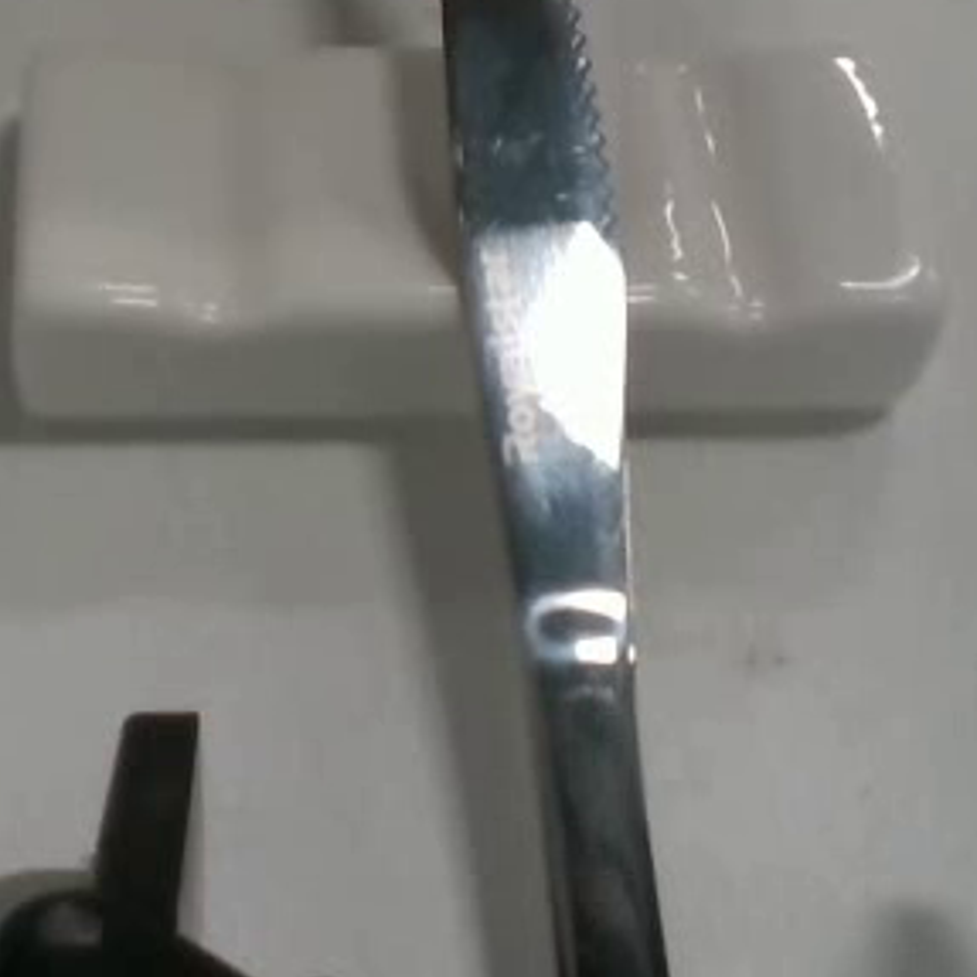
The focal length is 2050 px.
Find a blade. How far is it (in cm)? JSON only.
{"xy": [532, 182], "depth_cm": 22.1}
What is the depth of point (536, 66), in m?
0.228
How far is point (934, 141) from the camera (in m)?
0.258
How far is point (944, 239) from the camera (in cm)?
25.0
